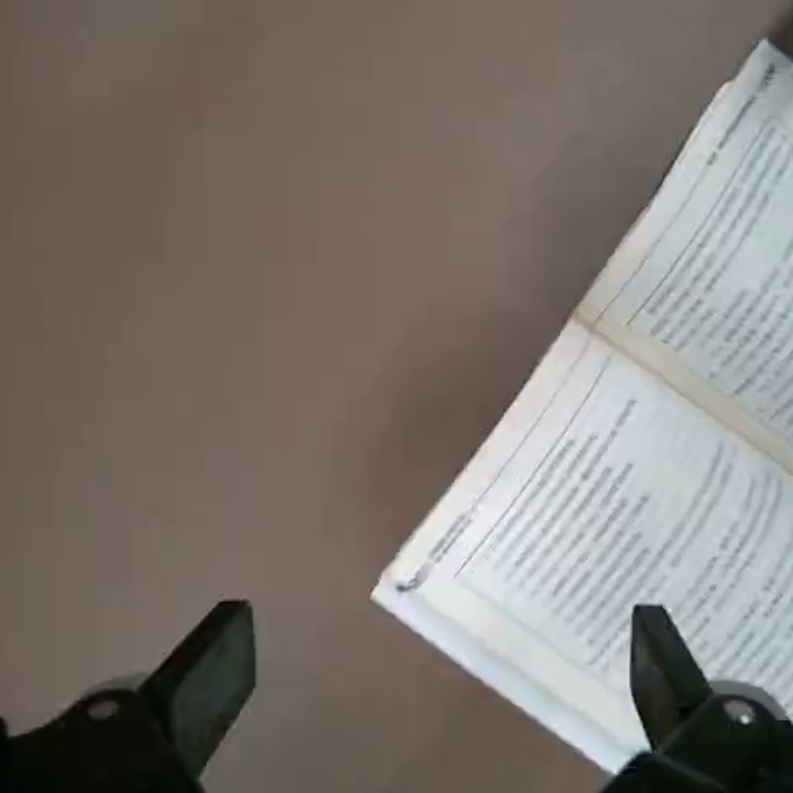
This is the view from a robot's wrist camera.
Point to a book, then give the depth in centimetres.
column 742, row 481, 28.2 cm
